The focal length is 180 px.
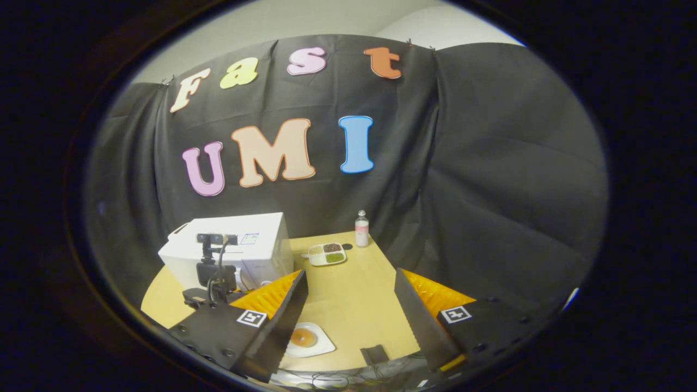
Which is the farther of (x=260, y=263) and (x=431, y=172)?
(x=431, y=172)

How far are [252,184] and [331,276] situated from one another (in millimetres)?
573

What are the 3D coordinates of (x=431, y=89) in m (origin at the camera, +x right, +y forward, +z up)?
(0.452, 0.681, 0.689)

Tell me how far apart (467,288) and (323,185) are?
0.915m

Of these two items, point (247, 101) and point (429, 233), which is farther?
point (429, 233)

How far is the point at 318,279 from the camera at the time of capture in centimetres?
57.1

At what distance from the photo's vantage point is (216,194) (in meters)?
0.681

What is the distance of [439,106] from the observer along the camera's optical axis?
70.4 centimetres

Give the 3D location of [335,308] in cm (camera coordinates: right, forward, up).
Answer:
(-4.0, 43.4, -37.6)

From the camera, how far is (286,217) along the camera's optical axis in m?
0.812

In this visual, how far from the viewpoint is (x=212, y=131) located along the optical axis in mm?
573

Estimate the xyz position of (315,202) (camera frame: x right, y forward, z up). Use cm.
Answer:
(-15.9, 81.7, -0.9)

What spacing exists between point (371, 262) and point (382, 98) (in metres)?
0.847

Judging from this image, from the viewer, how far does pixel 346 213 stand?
87.4 cm

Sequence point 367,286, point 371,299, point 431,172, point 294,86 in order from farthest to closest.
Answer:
point 431,172 → point 294,86 → point 367,286 → point 371,299

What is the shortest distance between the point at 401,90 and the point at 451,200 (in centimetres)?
67.9

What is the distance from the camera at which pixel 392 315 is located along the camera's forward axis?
38.9cm

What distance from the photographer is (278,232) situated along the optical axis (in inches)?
19.12

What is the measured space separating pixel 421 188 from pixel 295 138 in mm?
697

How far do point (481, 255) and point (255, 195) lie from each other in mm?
1065

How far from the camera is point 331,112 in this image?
26.75 inches

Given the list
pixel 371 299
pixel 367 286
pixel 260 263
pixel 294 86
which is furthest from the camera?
pixel 294 86

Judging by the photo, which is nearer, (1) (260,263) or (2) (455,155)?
(1) (260,263)
